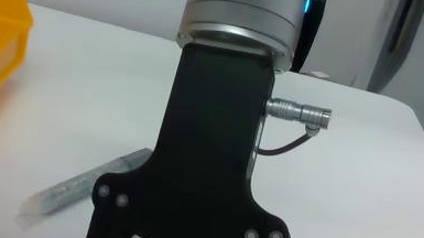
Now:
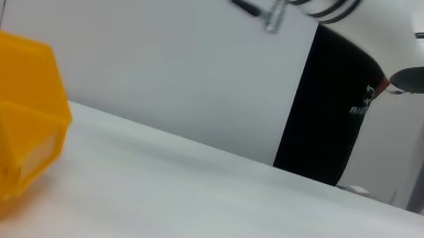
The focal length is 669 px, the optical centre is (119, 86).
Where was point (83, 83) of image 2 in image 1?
out of view
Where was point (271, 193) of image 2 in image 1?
hidden
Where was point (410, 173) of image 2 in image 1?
[370, 55]
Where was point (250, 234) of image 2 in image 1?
hidden
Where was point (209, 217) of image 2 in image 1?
hidden
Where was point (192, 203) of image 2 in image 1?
[160, 99]
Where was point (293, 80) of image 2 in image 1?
out of view
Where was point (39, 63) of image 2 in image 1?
out of view
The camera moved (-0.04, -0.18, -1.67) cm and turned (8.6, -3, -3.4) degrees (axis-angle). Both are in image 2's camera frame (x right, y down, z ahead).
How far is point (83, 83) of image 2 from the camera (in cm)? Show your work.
In image 1: out of view, so can't triangulate
Depth by eye ≈ 90.1 cm
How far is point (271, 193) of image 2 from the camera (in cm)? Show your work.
In image 1: hidden, so can't triangulate
Depth by eye ≈ 73.0 cm
